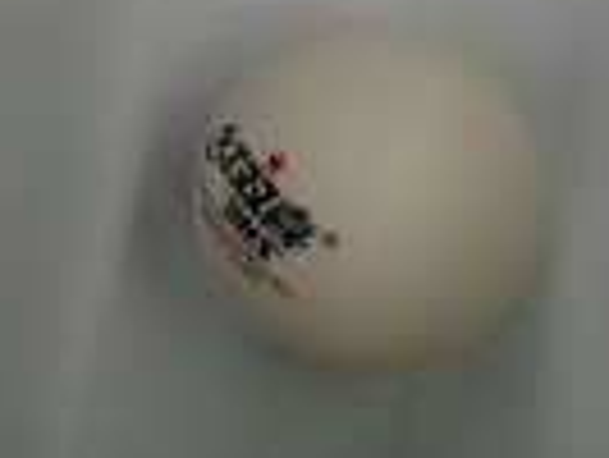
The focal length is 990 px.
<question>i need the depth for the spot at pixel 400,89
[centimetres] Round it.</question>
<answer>About 10 centimetres.</answer>
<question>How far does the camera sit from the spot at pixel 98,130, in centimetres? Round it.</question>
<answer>About 13 centimetres.</answer>
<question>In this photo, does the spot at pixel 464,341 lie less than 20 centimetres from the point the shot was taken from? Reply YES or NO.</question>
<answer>YES.</answer>
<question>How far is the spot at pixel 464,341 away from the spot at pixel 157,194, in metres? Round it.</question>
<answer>About 0.05 metres.</answer>
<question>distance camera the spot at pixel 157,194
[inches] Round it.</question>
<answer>About 5 inches.</answer>
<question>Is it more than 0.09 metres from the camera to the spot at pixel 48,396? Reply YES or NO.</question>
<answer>YES.</answer>
